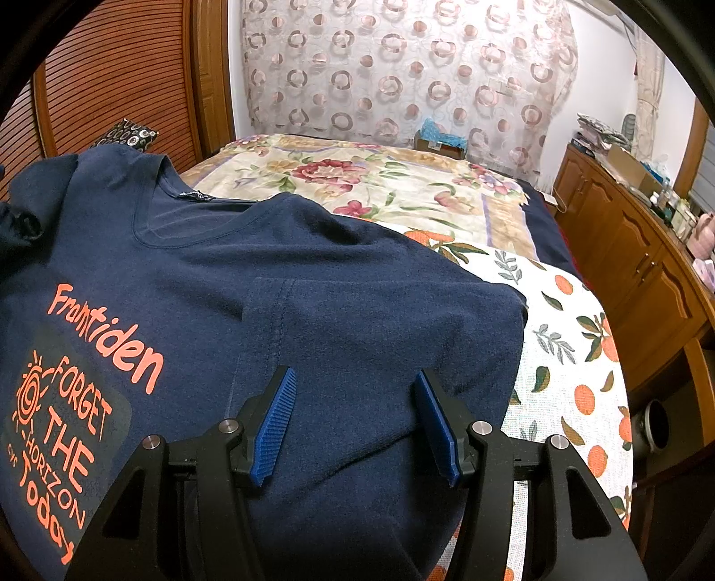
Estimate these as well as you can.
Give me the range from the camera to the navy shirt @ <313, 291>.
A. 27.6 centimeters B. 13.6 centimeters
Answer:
B
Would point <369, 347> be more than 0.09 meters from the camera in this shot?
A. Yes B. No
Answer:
A
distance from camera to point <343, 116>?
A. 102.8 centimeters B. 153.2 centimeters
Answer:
B
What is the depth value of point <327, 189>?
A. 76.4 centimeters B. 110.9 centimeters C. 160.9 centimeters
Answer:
A
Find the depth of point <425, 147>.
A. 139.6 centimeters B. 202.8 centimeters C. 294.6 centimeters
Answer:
A
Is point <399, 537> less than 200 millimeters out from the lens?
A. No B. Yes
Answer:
B
